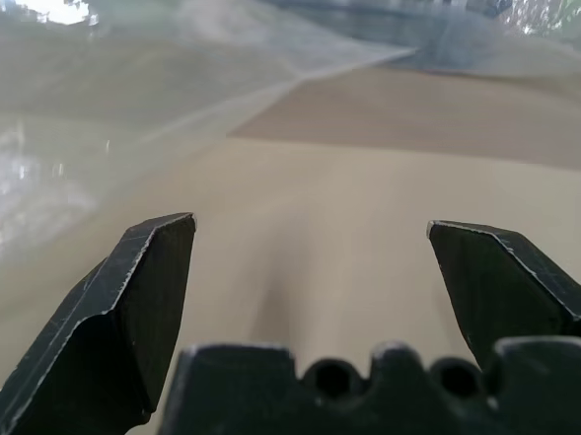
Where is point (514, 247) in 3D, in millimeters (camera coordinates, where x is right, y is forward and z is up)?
(42, 74, -6)

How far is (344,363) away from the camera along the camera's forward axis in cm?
6.3

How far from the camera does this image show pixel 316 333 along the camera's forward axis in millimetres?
127

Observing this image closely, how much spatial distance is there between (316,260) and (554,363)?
0.094m

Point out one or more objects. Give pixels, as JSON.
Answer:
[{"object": "bag", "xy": [62, 161]}]

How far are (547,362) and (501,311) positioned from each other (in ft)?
0.069

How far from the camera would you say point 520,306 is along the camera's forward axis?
6.9 centimetres

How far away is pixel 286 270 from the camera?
14.1 cm

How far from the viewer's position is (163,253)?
77 millimetres

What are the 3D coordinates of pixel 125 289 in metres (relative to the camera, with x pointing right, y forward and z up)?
(-0.026, 0.062, -0.011)

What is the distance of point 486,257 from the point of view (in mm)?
79

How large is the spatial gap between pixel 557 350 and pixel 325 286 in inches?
3.44

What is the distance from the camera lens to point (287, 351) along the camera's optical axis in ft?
0.201

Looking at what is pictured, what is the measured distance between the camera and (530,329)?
2.65 inches

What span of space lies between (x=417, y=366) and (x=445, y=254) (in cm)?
4.4
